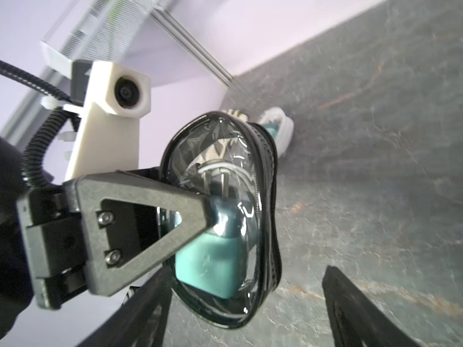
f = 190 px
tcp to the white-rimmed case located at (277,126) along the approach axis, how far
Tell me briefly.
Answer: I'd say 281 mm.
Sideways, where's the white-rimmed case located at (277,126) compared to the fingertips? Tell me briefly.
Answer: About 54 mm to the right.
